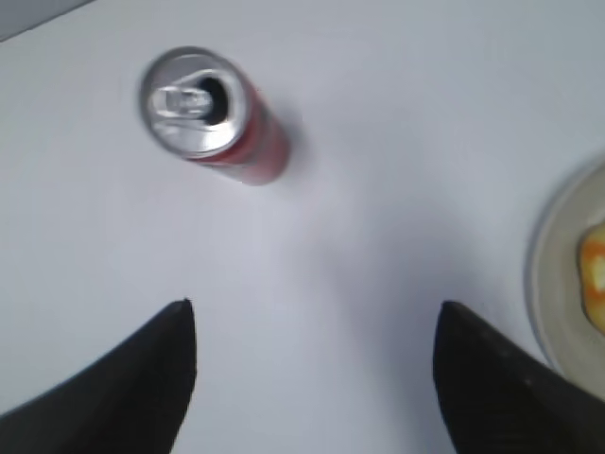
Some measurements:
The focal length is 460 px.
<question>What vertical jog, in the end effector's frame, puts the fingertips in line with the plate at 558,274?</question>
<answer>down: 7.8 centimetres</answer>
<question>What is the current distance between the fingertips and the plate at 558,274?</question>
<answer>25.5 centimetres</answer>
